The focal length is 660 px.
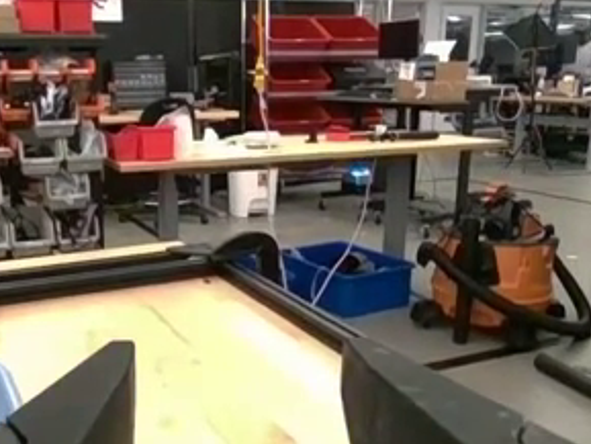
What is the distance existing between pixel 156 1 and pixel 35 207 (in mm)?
2920

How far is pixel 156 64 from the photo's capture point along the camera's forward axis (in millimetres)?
4681

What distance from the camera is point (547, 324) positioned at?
2.737 meters

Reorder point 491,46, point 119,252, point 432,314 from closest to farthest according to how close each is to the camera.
point 119,252 < point 432,314 < point 491,46

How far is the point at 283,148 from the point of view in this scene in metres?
2.772

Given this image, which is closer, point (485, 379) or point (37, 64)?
point (37, 64)

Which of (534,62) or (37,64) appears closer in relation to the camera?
(37,64)

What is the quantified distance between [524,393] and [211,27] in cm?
352.8

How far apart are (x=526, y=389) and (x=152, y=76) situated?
3.325m

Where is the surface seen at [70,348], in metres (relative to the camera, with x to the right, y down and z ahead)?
(-0.211, 0.119, 0.589)

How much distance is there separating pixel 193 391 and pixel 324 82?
4.716m

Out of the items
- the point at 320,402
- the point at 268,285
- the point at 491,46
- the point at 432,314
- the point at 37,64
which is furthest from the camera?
the point at 491,46

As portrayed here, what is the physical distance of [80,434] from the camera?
0.217 feet

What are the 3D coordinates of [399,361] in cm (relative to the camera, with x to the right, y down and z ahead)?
(1.4, 2.0, 9.7)

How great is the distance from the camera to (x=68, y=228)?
2296mm

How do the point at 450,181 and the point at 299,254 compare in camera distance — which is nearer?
the point at 299,254

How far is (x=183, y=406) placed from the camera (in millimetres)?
497

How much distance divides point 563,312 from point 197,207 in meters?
2.502

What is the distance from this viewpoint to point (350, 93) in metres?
4.836

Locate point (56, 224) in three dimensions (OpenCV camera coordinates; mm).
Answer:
(-859, 5, 2263)

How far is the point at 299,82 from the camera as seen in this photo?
498.9cm

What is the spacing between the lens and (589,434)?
2.119 metres

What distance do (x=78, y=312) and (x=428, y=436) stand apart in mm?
653
